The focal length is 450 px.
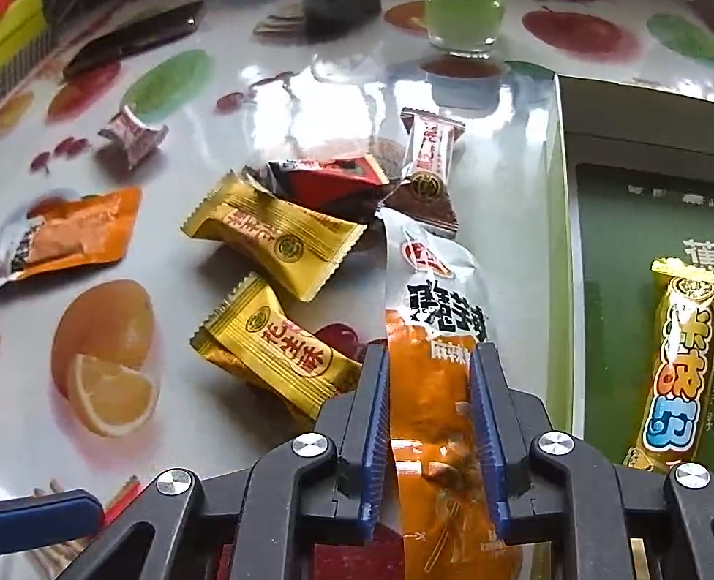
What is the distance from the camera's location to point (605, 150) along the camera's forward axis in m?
0.19

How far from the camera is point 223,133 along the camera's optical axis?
0.25m

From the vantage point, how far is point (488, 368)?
0.10 meters

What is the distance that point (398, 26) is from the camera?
11.90 inches

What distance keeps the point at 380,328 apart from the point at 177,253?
10.6cm

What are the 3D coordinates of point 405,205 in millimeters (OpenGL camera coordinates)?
(20, 34, -181)

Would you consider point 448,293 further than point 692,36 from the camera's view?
No

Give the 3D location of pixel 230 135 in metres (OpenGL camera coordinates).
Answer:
(-0.077, 0.089, -0.248)

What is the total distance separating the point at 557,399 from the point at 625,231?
0.09 metres

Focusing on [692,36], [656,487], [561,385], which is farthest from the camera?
[692,36]

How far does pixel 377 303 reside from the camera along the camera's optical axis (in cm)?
17.3

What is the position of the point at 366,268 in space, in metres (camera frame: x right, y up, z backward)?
(0.004, 0.009, -0.182)

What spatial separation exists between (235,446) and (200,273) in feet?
0.26

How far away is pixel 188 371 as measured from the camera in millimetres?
170

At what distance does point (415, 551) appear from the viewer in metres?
0.10

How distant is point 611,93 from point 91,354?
0.27 metres

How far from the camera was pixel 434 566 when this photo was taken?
0.10 metres

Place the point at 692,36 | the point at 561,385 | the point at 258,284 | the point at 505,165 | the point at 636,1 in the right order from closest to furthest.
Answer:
the point at 561,385 → the point at 258,284 → the point at 505,165 → the point at 692,36 → the point at 636,1

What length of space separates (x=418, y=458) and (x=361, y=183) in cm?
12.2

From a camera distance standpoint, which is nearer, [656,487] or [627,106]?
[656,487]

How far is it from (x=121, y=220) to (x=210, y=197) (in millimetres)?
65

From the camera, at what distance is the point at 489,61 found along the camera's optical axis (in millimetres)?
259

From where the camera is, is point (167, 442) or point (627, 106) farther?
point (627, 106)
